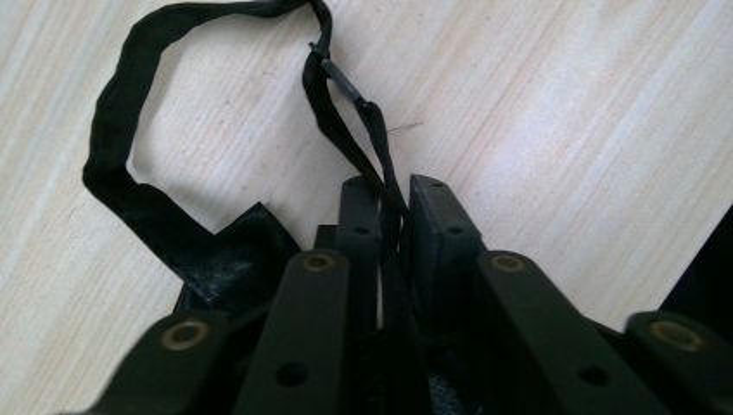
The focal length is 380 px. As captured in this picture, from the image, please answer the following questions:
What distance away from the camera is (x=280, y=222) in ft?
0.406

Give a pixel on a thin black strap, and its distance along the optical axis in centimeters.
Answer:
(116, 104), 12.2 centimeters

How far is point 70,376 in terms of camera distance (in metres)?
0.130

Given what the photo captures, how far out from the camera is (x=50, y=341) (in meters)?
0.129

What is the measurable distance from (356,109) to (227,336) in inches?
3.16

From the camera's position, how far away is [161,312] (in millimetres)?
127

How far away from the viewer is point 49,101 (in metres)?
0.126

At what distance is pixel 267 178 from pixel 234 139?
1.7 centimetres

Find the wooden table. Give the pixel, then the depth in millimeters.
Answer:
[560, 130], 119 millimeters

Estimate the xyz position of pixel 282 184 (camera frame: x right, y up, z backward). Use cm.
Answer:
(-2.8, 0.8, -12.4)

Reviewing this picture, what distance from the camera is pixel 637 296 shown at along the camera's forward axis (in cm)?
12.0

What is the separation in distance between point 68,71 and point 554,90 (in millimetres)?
160

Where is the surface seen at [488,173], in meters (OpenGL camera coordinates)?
(0.039, 0.011, -0.120)

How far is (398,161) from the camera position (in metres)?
0.121

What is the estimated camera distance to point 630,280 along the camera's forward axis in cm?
12.0

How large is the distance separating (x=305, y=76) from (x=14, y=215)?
0.111m
